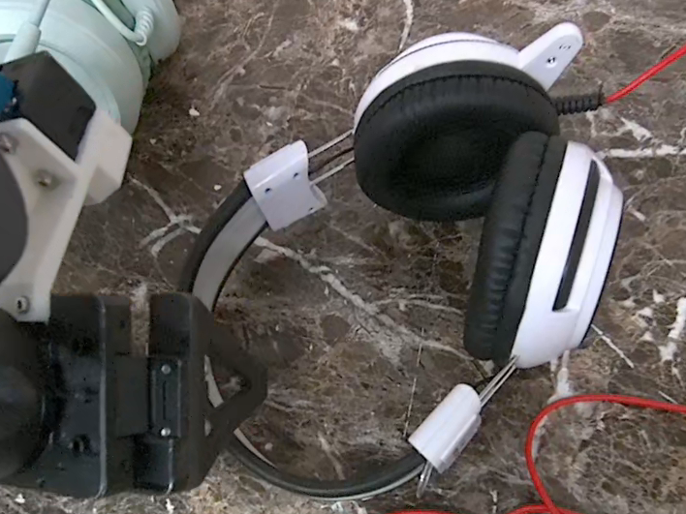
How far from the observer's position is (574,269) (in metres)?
0.27

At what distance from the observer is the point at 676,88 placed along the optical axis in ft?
1.36

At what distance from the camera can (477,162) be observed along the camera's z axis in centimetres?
32.9

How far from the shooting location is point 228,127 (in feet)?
1.39

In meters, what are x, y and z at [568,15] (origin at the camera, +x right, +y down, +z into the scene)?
(0.144, -0.140, 0.448)

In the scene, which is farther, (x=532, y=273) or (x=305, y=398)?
(x=305, y=398)

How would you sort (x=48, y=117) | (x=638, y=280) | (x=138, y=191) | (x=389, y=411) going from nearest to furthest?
1. (x=48, y=117)
2. (x=389, y=411)
3. (x=638, y=280)
4. (x=138, y=191)

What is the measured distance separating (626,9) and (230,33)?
0.26 metres

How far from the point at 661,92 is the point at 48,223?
1.160ft

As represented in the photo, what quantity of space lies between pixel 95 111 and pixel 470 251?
204mm

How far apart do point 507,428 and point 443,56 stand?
16.7cm

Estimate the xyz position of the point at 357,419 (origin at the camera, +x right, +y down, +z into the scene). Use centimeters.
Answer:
(0.7, 8.0, 32.8)

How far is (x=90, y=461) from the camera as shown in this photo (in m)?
0.21

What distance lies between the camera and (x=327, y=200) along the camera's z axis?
39.4 centimetres

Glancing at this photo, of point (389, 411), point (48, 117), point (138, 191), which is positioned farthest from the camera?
point (138, 191)

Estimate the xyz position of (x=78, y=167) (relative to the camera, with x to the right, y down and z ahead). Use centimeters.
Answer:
(-9.8, -2.9, 25.2)

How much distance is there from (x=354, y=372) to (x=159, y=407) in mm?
133

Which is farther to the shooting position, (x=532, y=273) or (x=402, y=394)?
(x=402, y=394)

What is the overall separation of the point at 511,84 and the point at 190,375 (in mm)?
183

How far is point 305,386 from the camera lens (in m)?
0.34

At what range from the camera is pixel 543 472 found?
1.011ft

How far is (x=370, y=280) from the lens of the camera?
36.7cm

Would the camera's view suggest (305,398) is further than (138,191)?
No
